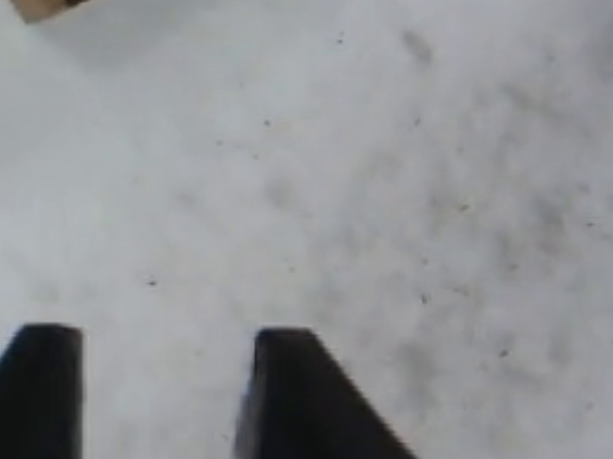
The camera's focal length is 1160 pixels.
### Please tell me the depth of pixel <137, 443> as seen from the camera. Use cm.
36.7 cm

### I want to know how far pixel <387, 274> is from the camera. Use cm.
40.0 cm

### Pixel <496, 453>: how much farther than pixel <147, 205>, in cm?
5.9 cm

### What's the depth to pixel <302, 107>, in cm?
38.2 cm

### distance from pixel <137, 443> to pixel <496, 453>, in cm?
12.8 cm

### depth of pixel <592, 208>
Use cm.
43.2 cm

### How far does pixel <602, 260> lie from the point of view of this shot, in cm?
43.5 cm

